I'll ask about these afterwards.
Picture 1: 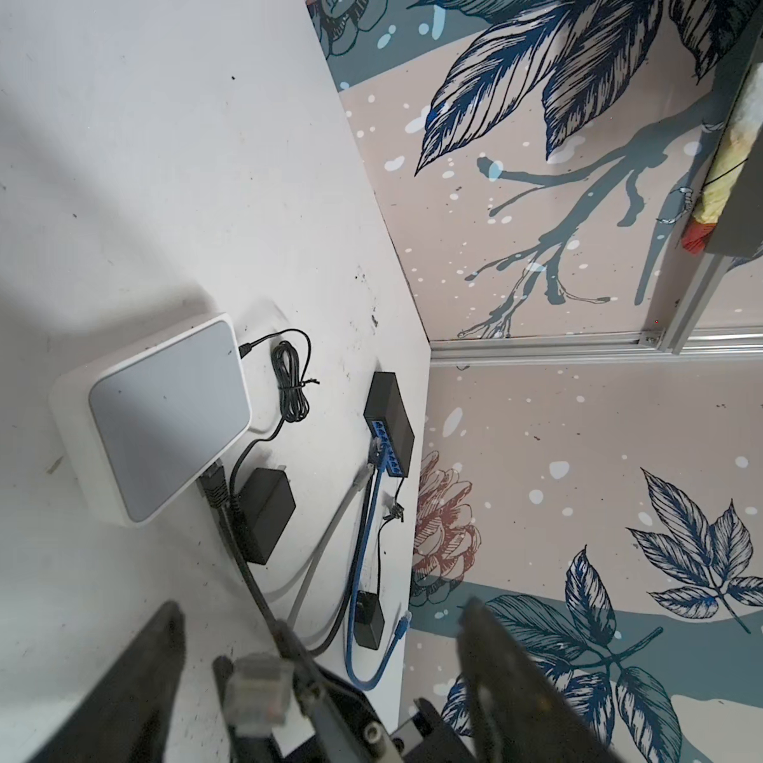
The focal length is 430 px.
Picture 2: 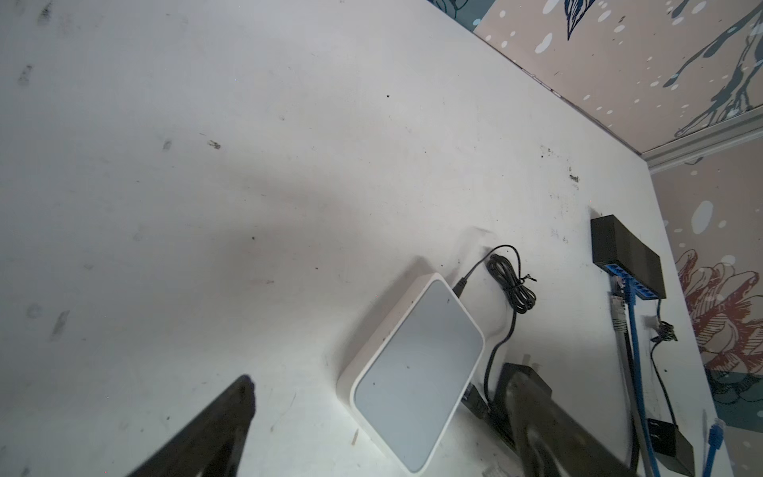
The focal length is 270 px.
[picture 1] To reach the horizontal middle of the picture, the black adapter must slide right.
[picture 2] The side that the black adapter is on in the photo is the right.
